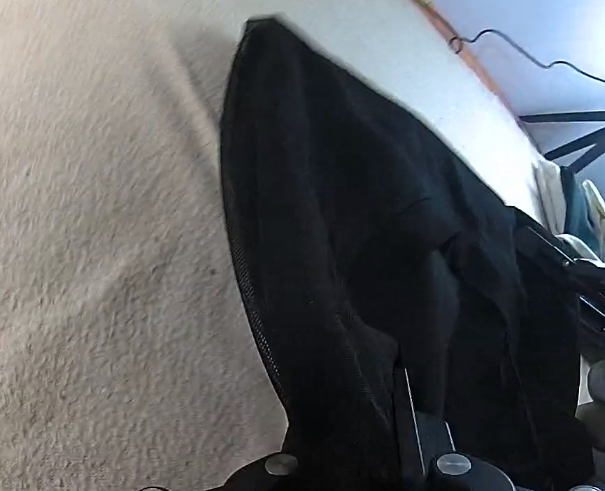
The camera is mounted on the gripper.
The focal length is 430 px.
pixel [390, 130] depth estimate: 19.3 centimetres
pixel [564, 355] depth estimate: 21.4 centimetres
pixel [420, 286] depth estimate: 16.3 centimetres
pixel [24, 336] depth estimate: 7.5 centimetres
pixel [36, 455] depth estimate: 6.7 centimetres
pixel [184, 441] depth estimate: 9.2 centimetres
